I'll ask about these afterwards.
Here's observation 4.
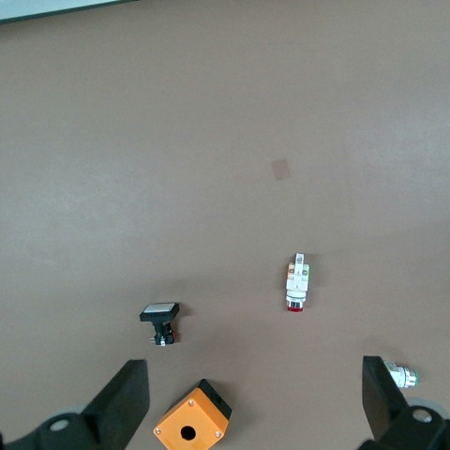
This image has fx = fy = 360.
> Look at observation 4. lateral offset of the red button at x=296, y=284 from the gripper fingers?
Right by 3.3 centimeters.
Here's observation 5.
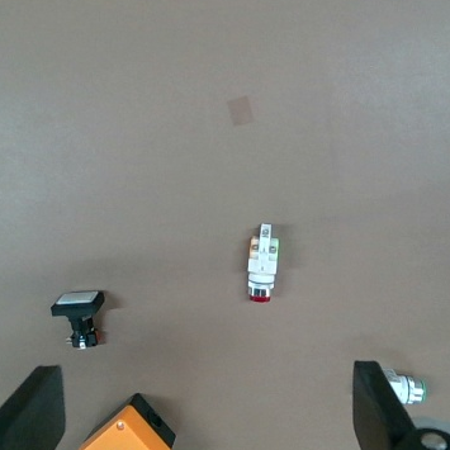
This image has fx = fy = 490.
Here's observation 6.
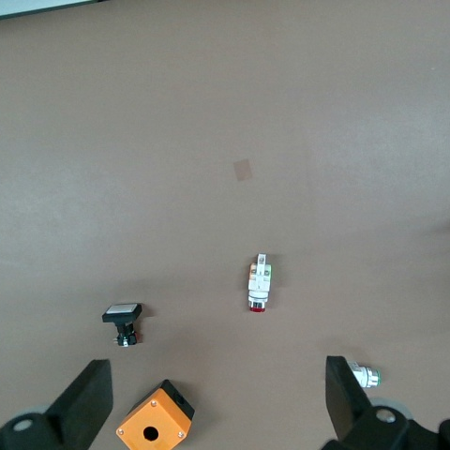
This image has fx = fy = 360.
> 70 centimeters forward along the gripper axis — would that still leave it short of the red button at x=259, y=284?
No.
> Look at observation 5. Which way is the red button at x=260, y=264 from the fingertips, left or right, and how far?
Right by 2.9 centimeters.
